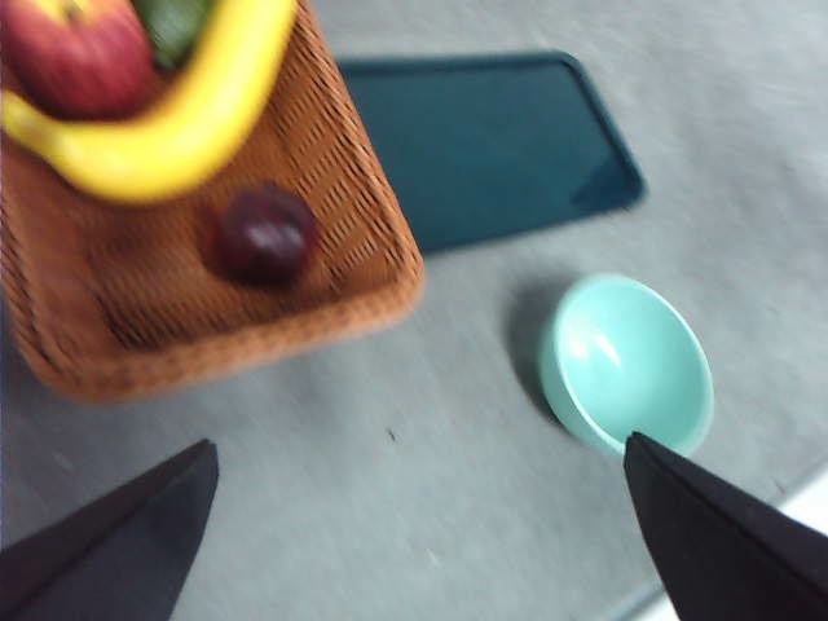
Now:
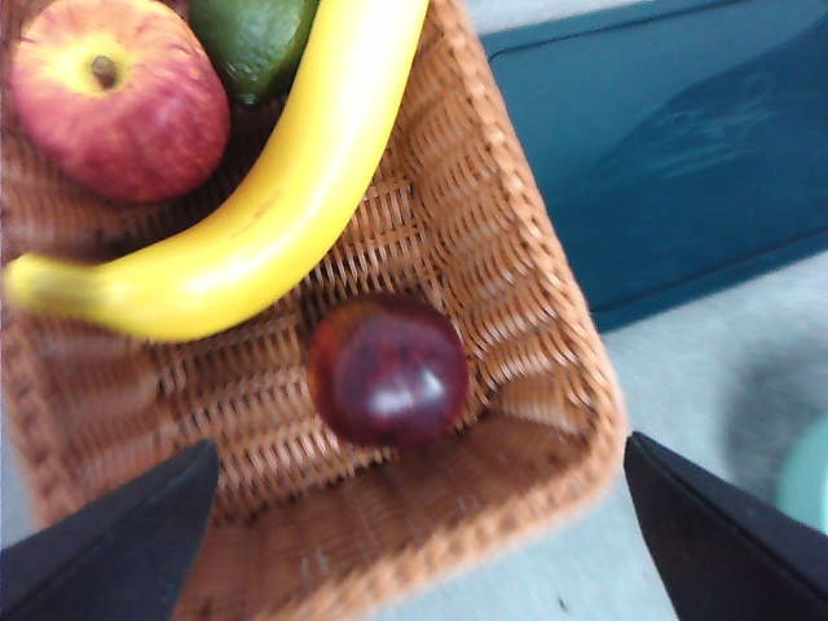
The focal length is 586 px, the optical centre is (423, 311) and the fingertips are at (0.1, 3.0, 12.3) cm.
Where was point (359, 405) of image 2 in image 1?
[240, 235]
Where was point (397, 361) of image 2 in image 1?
[267, 211]
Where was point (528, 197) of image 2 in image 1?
[360, 134]
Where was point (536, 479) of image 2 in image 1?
[358, 293]
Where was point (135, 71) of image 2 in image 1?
[94, 15]
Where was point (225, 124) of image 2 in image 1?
[148, 66]
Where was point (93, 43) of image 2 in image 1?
out of view
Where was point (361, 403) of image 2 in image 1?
[242, 233]
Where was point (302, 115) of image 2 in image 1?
[201, 62]
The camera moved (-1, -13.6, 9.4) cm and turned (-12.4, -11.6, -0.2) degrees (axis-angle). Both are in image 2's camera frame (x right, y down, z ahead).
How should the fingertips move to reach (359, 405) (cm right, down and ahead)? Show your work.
In image 1: (240, 235)
Lens distortion: small
With the camera's turn undone = (240, 235) rotated by (12.4, 11.6, 0.2) degrees = (359, 106)
Shift in y = 106 - 405 = -299 px
Pixels from centre = 106 - 311 = -205 px
Depth = (focal length · move down - pixels from centre · move ahead) / shift = (586 · (-13.6) - (-205) · 9.4) / (-299) = (-7969.6 - (-1927)) / (-299) = -6042.6 / (-299) = 20.2 cm
Right of the camera = (x - centre x) · depth / focal length = (359 - 423) · 20.2 / 586 = -2.2 cm
Down from the camera = (y - centre y) · depth / focal length = (405 - 311) · 20.2 / 586 = 3.2 cm
Offset = (right, down, depth) - fingertips = (-2.2, 3.2, 20.2) - (0.1, 3.0, 12.3) = (-2.3, 0.2, 7.9) cm
Would closing now pinch that exact spot? no
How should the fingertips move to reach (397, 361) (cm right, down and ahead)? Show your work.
In image 1: (267, 211)
Lens distortion: small
With the camera's turn undone = (267, 211) rotated by (12.4, 11.6, 0.2) degrees = (384, 78)
Shift in y = 78 - 361 = -283 px
Pixels from centre = 78 - 311 = -233 px
Depth = (focal length · move down - pixels from centre · move ahead) / shift = (586 · (-13.6) - (-233) · 9.4) / (-283) = (-7969.6 - (-2190.2)) / (-283) = -5779.4 / (-283) = 20.4 cm
Right of the camera = (x - centre x) · depth / focal length = (397 - 423) · 20.4 / 586 = -0.9 cm
Down from the camera = (y - centre y) · depth / focal length = (361 - 311) · 20.4 / 586 = 1.7 cm
Offset = (right, down, depth) - fingertips = (-0.9, 1.7, 20.4) - (0.1, 3.0, 12.3) = (-1.0, -1.3, 8.1) cm
Would closing now pinch that exact spot? no
